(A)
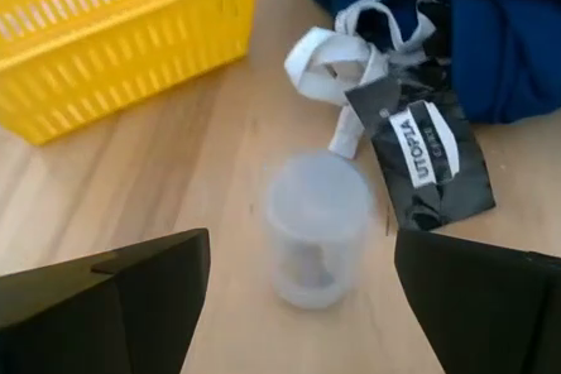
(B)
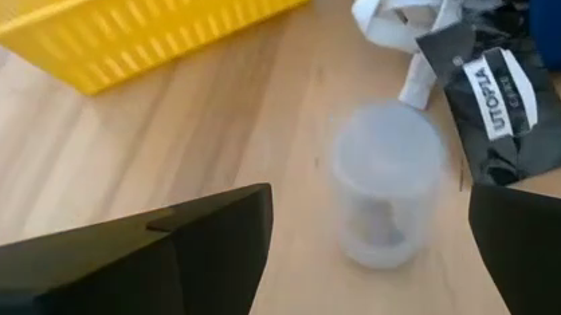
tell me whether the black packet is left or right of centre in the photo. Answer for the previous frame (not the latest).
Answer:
right
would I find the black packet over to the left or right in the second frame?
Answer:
right
